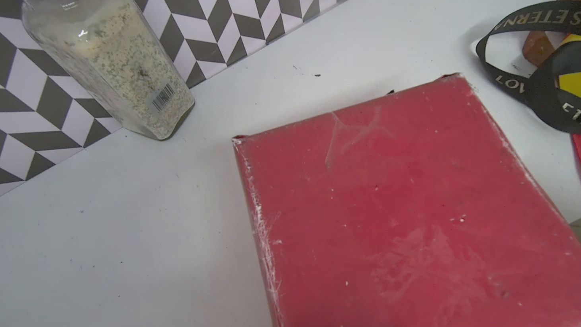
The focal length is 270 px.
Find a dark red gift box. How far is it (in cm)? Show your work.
Location: (418, 248)
Opposite edges: (268, 296), (558, 212)
Apparent span = sqrt((558 - 268)^2 + (296 - 212)^2) = 302 px
Physical span: about 13.3 cm
Distance from the camera = focal length * physical span / apparent span = 270 * 13.3 / 302 = 11.9 cm
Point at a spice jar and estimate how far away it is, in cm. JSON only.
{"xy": [83, 20], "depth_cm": 16.3}
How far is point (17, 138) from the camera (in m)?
0.21
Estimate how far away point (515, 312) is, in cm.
10.1
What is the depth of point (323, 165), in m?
0.14
